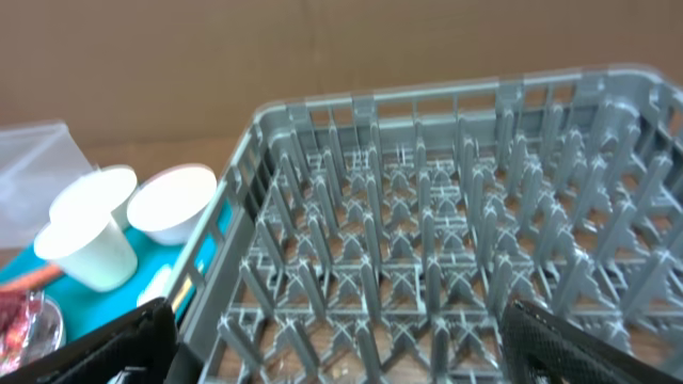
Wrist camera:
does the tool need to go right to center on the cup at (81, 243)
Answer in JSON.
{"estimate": false}

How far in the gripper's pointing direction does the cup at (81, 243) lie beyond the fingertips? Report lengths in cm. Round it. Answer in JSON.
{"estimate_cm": 24}

